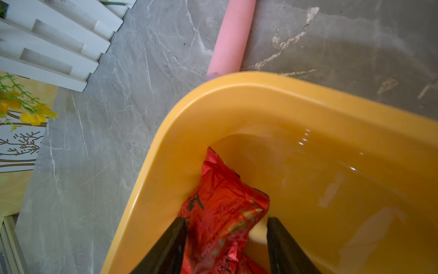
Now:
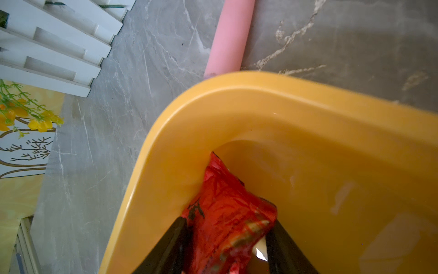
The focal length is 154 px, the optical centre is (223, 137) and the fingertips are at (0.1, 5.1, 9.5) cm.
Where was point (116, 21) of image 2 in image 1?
[117, 18]
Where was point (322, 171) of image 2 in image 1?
[311, 163]
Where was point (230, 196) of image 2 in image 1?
[226, 187]
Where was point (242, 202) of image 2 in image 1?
[238, 193]
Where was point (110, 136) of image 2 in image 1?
[107, 131]
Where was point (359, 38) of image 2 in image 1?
[344, 48]
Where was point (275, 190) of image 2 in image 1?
[268, 182]
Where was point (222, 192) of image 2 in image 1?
[219, 184]
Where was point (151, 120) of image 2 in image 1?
[151, 115]
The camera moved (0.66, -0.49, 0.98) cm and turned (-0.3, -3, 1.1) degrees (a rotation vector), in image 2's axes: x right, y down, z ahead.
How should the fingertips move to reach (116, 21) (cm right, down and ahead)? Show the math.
Same point in image 1: (117, 18)
Lens distortion: small
With the camera's turn undone = (117, 18) rotated by (0.3, 3, -1.1) degrees = (126, 23)
Shift in x = 126 - 116 = 10 px
Pixels from centre = 126 - 223 = -97 px
Depth = (focal length * move right - pixels from centre * move ahead) / shift = (154 * 0.66 - (-97) * 0.98) / 10 = (101.64 - (-95.06)) / 10 = 196.7 / 10 = 19.7 cm
Right of the camera: about -13.7 cm
Down from the camera: about -13.9 cm
From the fingertips = (right, down, depth) - fingertips = (-13.7, -13.9, 19.7) - (0.1, 5.1, 9.5) = (-13.8, -19.0, 10.2) cm
Would closing now pinch that exact spot? no
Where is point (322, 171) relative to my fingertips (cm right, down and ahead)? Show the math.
Same point in image 1: (311, 163)
Lens distortion: small
With the camera's turn undone = (311, 163) rotated by (0.3, 3, -1.1) degrees = (322, 161)
Shift in y = 161 - 171 = -10 px
Pixels from centre = 161 - 137 = 24 px
Depth = (focal length * move down - pixels from centre * move ahead) / shift = (154 * (-0.49) - 24 * 0.98) / (-10) = (-75.46 - 23.52) / (-10) = -98.98 / (-10) = 9.9 cm
Right of the camera: about 6.4 cm
Down from the camera: about 2.0 cm
From the fingertips = (right, down, depth) - fingertips = (6.4, 2.0, 9.9) - (0.1, 5.1, 9.5) = (6.3, -3.1, 0.4) cm
Would closing now pinch that exact spot? no
